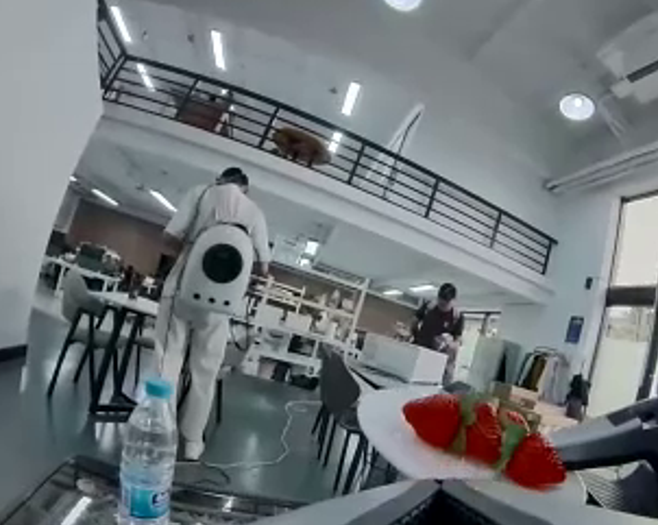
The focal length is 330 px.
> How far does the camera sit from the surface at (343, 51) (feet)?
~15.9 feet
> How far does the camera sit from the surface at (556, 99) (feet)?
~14.1 feet
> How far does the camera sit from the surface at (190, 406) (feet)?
~5.9 feet
